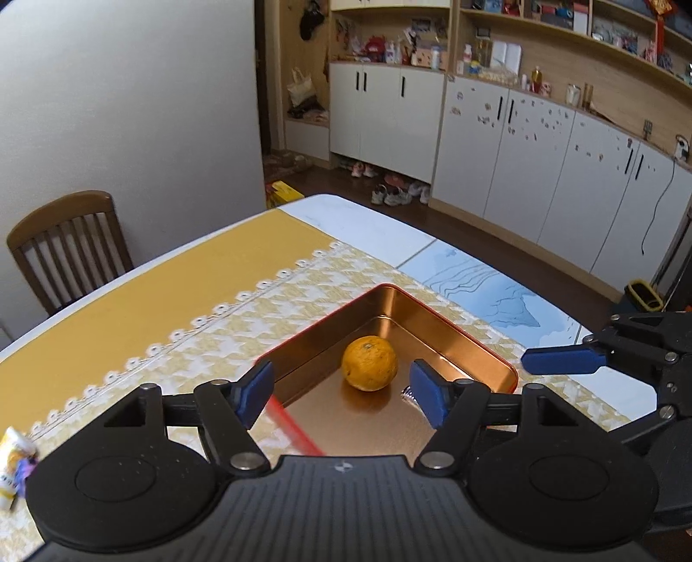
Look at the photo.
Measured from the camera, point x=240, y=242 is 0.52 m away.
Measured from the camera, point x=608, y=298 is 1.52 m away.
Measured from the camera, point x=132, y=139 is 0.84 m away.
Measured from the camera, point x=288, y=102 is 2.70 m away.
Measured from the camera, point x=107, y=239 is 0.84 m away.
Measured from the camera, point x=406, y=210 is 2.19 m away.
